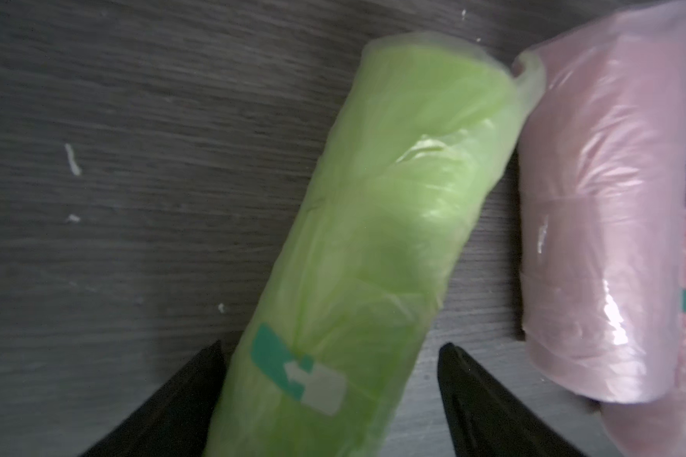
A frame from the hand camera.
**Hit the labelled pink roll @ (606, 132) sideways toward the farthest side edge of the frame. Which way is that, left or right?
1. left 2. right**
1

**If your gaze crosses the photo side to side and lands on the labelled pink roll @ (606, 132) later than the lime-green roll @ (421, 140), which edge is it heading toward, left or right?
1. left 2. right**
2

